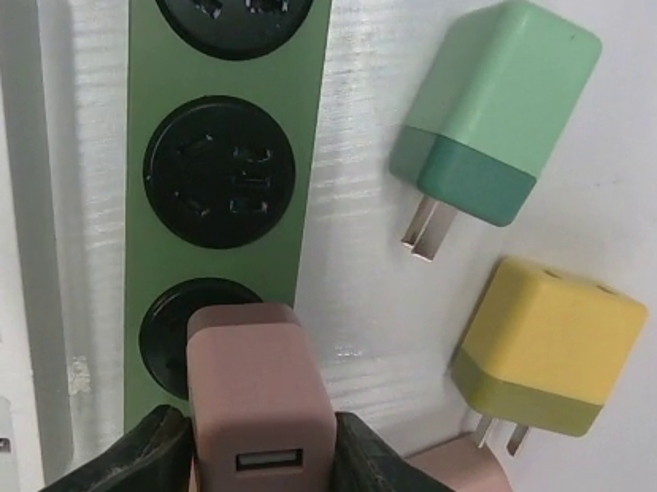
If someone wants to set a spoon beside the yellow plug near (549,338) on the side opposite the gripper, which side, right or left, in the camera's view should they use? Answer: Right.
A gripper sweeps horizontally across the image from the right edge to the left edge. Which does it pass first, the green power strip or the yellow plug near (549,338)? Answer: The yellow plug.
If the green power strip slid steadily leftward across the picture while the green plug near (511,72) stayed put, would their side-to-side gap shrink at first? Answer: No.
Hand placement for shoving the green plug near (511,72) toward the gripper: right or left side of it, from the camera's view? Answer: Right.
